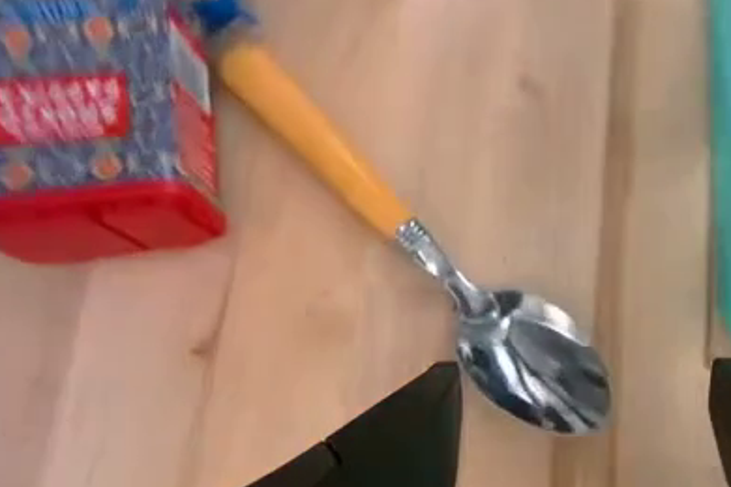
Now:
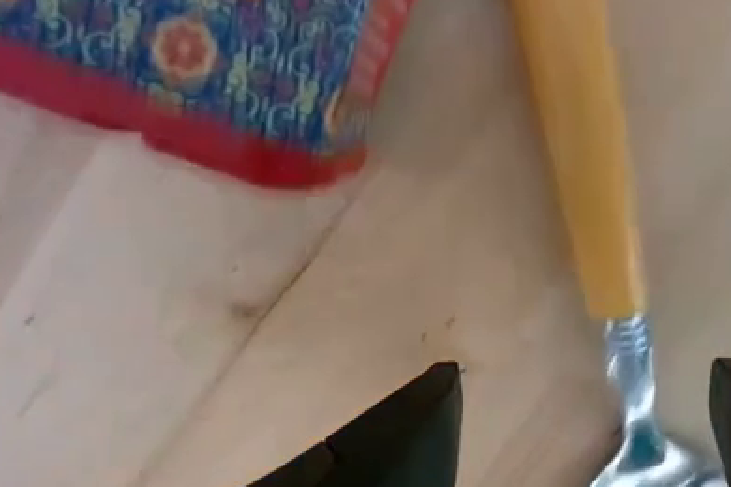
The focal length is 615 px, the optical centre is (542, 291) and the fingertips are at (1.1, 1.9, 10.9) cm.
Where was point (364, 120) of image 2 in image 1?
[205, 182]
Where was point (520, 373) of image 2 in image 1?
[379, 303]
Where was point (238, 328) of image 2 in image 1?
[201, 362]
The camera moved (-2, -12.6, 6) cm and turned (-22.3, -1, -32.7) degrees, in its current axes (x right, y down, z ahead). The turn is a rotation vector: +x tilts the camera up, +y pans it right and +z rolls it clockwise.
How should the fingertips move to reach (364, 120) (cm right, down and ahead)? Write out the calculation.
Match in image 1: (205, 182)
Lens distortion: small
Corrected for the turn = (205, 182) rotated by (22.3, 1, 32.7) degrees = (355, -300)
Parallax in y = -300 - 120 = -420 px
Pixels from centre = -300 - 291 = -591 px
Depth = (focal length * move down - pixels from centre * move ahead) / parallax = (615 * (-12.6) - (-591) * 6) / (-420) = (-7749 - (-3546)) / (-420) = -4203 / (-420) = 10.0 cm
Right of the camera = (x - centre x) * depth / focal length = (364 - 542) * 10.0 / 615 = -2.9 cm
Down from the camera = (y - centre y) * depth / focal length = (120 - 291) * 10.0 / 615 = -2.8 cm
Offset = (right, down, depth) - fingertips = (-2.9, -2.8, 10.0) - (1.1, 1.9, 10.9) = (-4.0, -4.7, -0.9) cm
Between the fingers? no
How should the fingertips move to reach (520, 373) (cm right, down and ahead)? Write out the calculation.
Match in image 1: (379, 303)
Lens distortion: small
Corrected for the turn = (379, 303) rotated by (22.3, 1, 32.7) degrees = (467, -33)
Parallax in y = -33 - 373 = -406 px
Pixels from centre = -33 - 291 = -324 px
Depth = (focal length * move down - pixels from centre * move ahead) / parallax = (615 * (-12.6) - (-324) * 6) / (-406) = (-7749 - (-1944)) / (-406) = -5805 / (-406) = 14.3 cm
Right of the camera = (x - centre x) * depth / focal length = (520 - 542) * 14.3 / 615 = -0.5 cm
Down from the camera = (y - centre y) * depth / focal length = (373 - 291) * 14.3 / 615 = 1.9 cm
Offset = (right, down, depth) - fingertips = (-0.5, 1.9, 14.3) - (1.1, 1.9, 10.9) = (-1.6, 0.0, 3.4) cm
Between the fingers? no
